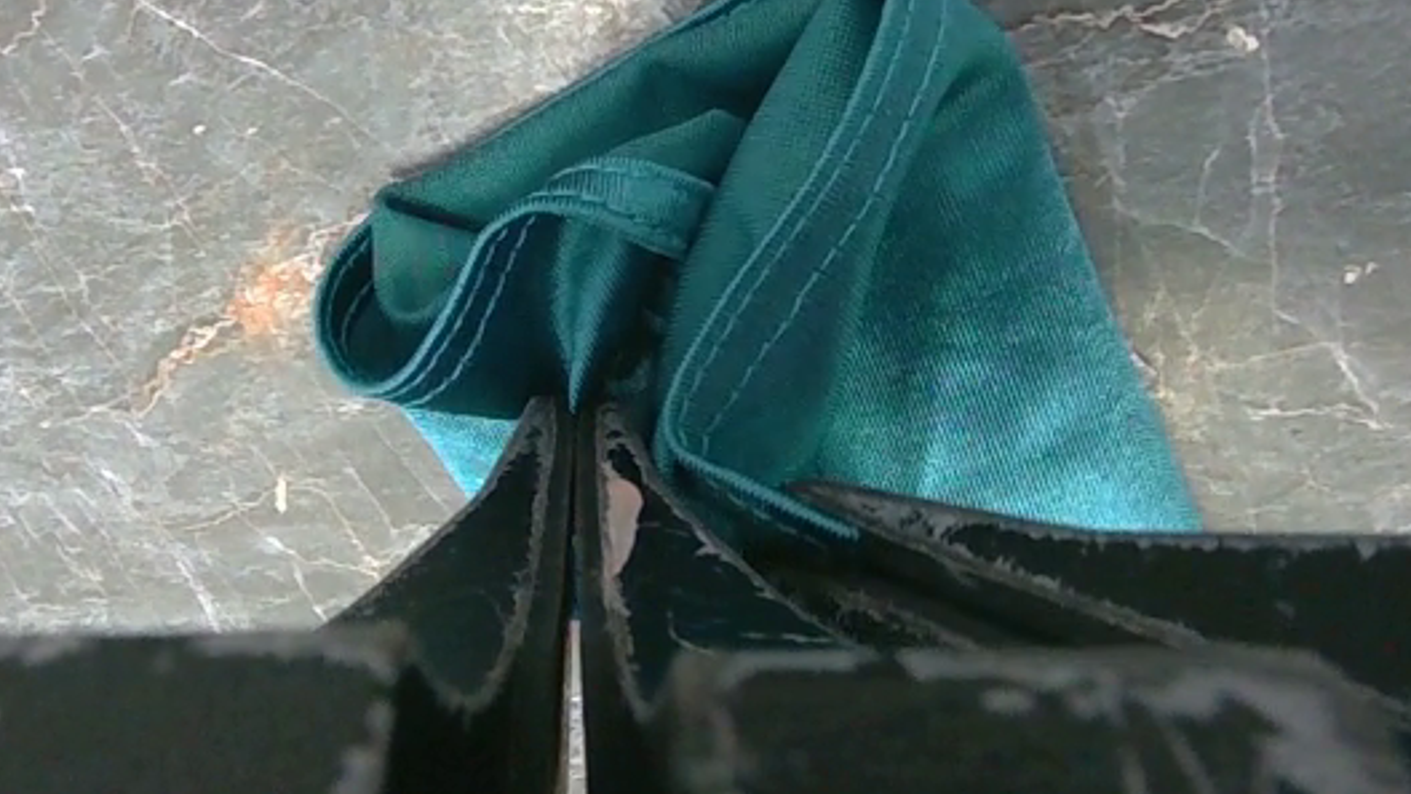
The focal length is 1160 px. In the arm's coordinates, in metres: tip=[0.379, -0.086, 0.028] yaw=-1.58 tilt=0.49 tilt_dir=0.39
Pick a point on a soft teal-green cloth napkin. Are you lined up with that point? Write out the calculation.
Soft teal-green cloth napkin: pixel (757, 244)
Where the gripper would land: (600, 365)
Gap right in the picture ≈ 0.022 m
Gap up in the picture ≈ 0.030 m
Picture right, in the arm's axes = (cos(yaw), sin(yaw)) = (cos(-1.58), sin(-1.58)) = (-0.009, -1.000)
Picture up, in the arm's axes = (-sin(yaw), cos(yaw)) = (1.000, -0.009)
Move = gap right × picture right + gap up × picture up = 0.022 × (-0.009, -1.000) + 0.030 × (1.000, -0.009) = (0.030, -0.022) m
New position = tip + move = (0.379, -0.086) + (0.030, -0.022) = (0.409, -0.108) m
Distance to move = √(0.030² + (-0.022)²) = 0.037 m
Lined up (within 0.02 m)? 0.037 ≥ 0.02, so no
